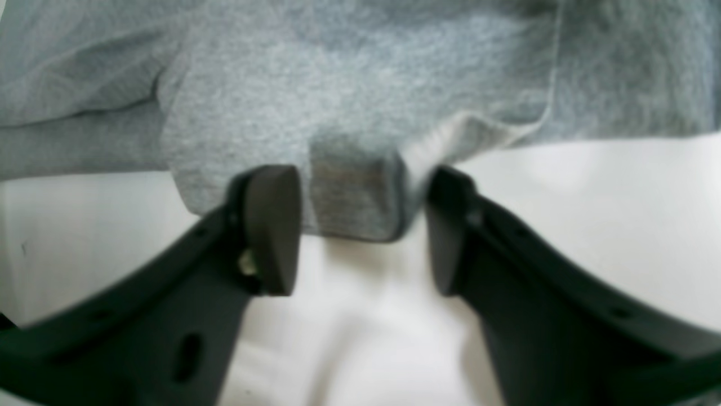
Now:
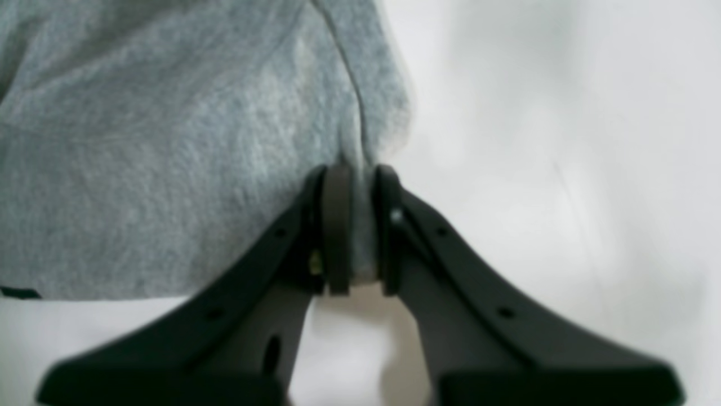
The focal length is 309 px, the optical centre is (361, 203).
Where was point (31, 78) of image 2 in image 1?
out of view
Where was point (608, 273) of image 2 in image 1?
out of view
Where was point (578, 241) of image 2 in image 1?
out of view
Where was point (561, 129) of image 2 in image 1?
out of view
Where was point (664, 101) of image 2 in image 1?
out of view
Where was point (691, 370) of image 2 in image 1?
out of view
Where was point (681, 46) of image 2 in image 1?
out of view
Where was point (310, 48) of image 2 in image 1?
out of view
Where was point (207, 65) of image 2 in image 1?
out of view
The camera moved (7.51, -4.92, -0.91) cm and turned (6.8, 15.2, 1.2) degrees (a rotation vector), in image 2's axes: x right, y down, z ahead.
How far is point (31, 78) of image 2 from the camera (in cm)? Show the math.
Same point in image 1: out of view, so can't triangulate
Depth by eye ≈ 12.3 cm
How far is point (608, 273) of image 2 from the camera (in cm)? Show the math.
Same point in image 1: out of view, so can't triangulate
Depth by eye ≈ 10.0 cm
